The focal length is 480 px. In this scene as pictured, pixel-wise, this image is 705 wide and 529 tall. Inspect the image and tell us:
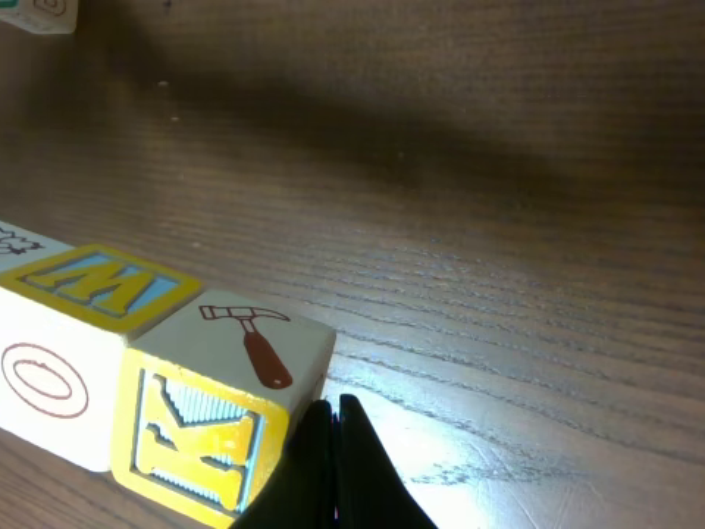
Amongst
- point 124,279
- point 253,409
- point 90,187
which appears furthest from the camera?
point 90,187

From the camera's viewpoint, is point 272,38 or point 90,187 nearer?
point 272,38

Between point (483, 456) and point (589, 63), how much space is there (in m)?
0.138

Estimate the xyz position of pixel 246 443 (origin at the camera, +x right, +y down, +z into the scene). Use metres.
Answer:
(-0.019, 0.031, 0.082)

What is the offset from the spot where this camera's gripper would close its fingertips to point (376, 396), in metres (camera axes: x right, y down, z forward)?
(0.016, 0.017, 0.092)

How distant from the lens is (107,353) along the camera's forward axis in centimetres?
8.4

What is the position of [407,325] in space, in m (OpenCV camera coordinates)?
(0.020, 0.023, 0.181)

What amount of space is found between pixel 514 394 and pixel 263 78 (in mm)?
156

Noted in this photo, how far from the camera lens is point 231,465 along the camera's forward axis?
0.274 ft

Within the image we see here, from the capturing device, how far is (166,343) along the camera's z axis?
0.087 metres

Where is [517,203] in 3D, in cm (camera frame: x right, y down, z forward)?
(5.6, -2.1, 16.7)

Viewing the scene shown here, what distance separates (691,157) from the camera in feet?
0.493

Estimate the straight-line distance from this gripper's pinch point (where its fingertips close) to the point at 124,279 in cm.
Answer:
5.6

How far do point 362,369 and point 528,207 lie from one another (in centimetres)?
8.5

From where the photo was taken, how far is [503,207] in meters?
0.168

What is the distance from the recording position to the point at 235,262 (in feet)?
0.669

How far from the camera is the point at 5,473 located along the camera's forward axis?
0.859ft

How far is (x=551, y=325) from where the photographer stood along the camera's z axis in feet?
0.542

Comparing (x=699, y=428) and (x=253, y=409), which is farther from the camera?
(x=699, y=428)

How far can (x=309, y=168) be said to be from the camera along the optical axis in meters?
0.190

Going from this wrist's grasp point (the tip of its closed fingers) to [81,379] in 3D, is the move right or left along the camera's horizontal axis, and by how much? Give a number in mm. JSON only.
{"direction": "left", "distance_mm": 45}

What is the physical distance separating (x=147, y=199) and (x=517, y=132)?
0.161 m

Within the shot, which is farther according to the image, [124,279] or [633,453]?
[633,453]

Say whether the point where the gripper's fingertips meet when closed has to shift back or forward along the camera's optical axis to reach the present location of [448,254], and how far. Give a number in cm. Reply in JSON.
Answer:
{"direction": "forward", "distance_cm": 8.0}

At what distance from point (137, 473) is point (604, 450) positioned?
0.479ft

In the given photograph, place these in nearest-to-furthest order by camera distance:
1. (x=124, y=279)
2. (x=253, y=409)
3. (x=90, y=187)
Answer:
(x=253, y=409)
(x=124, y=279)
(x=90, y=187)

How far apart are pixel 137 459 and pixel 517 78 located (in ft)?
0.520
